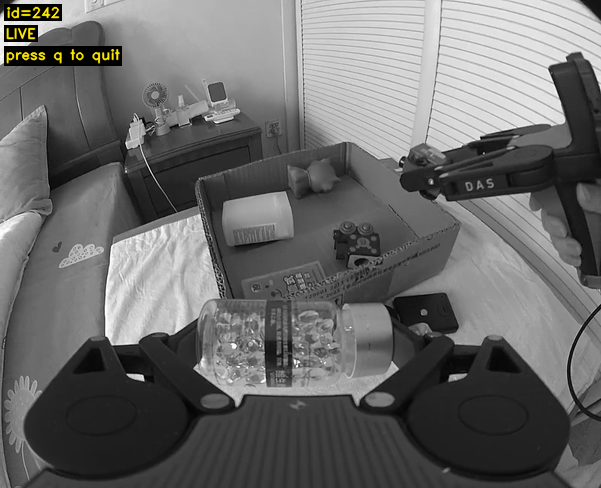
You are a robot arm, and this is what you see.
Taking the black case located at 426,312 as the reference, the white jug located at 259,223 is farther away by 2.0 inches.
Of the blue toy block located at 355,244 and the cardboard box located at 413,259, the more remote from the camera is the blue toy block.
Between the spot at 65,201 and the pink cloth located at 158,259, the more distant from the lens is the spot at 65,201.
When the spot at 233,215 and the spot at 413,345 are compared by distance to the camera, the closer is the spot at 413,345.
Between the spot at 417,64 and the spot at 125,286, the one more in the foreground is the spot at 125,286.
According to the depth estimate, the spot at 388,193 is 14.8 inches from the camera.
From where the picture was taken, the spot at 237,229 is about 12.6 inches away.
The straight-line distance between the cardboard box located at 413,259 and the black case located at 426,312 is 2.5 inches.
